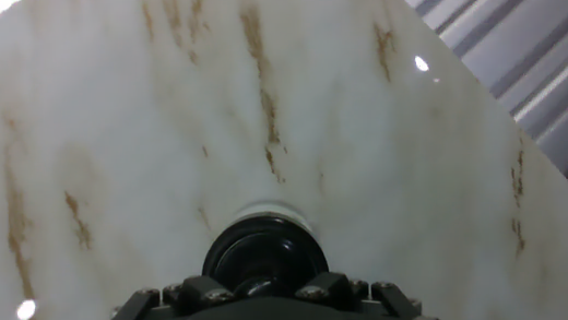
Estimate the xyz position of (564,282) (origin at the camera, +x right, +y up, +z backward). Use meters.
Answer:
(0.199, -0.087, -0.359)

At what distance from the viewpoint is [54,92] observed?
345 millimetres

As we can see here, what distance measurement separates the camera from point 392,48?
35.6cm

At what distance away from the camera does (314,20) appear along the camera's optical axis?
0.353 meters

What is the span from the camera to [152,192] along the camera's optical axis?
0.347 m

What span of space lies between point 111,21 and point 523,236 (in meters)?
0.331

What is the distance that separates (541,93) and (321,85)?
16.0cm

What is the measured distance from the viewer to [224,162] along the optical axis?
0.349 metres

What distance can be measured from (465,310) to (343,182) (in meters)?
0.124

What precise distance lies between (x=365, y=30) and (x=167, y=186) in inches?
7.10

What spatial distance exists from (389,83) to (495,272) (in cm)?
15.3

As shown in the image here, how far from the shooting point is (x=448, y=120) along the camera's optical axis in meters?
0.357

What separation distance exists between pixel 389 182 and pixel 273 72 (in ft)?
0.375

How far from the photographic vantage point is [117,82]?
0.347m

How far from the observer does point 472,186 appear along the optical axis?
35.7cm

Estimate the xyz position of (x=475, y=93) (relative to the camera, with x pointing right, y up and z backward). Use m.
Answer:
(0.138, 0.048, -0.358)

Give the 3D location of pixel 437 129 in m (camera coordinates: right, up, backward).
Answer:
(0.110, 0.022, -0.356)

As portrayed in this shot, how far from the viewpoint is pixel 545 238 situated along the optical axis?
0.359 metres
